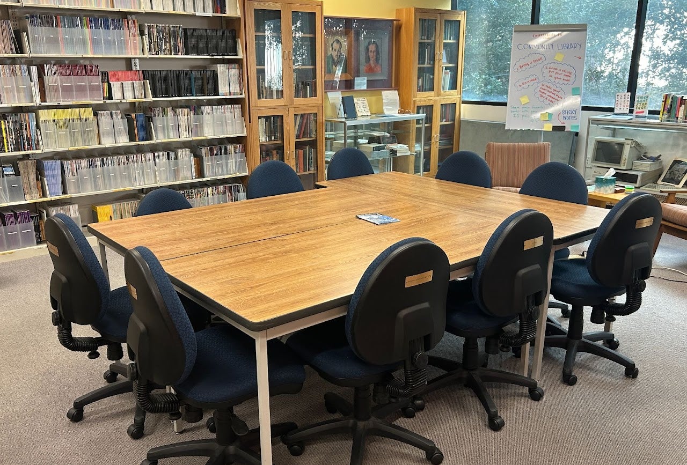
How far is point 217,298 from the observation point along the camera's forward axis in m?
2.02

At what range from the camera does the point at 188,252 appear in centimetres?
253

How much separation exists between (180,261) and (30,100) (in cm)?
298

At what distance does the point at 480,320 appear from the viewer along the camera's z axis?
2482 millimetres

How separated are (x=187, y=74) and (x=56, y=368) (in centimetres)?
307

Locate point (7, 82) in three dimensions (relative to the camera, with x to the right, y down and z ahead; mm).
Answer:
(-2519, -1126, 4410)

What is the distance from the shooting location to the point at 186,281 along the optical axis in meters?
2.18

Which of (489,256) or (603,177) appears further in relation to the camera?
(603,177)

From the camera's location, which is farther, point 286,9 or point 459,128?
point 459,128

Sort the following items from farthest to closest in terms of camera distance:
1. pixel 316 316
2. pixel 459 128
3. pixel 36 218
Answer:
pixel 459 128 > pixel 36 218 > pixel 316 316

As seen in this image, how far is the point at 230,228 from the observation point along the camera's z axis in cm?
296

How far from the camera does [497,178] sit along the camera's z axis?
570 cm

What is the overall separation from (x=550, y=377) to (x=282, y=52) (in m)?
4.00

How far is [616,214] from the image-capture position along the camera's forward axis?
2621mm

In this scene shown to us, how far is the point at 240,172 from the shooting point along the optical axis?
575 cm

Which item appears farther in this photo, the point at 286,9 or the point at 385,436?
the point at 286,9

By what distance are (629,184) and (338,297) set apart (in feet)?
14.7

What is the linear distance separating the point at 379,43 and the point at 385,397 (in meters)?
5.37

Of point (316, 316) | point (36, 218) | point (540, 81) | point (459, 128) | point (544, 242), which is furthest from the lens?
point (459, 128)

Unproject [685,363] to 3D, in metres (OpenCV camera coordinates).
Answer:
(1.82, 0.70, 3.14)

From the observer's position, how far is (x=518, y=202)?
3561 mm

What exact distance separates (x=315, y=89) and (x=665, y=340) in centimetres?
398

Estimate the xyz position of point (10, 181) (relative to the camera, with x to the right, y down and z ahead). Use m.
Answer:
(-2.61, -0.40, 4.61)
